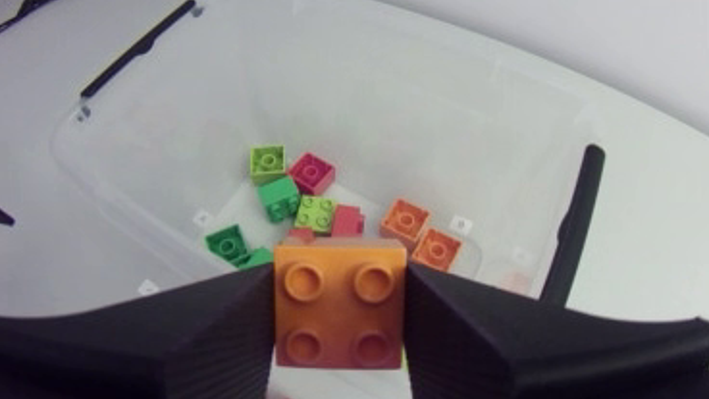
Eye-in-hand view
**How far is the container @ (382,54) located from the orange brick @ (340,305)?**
Approximately 21.0 centimetres.

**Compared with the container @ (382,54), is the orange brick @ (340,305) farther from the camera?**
no

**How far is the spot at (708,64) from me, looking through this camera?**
37.4 centimetres or so.

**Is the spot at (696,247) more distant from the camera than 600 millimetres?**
no

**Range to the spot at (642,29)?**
Somewhere near 39.9 centimetres.

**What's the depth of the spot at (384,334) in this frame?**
The camera is 10.0 centimetres from the spot at (384,334).

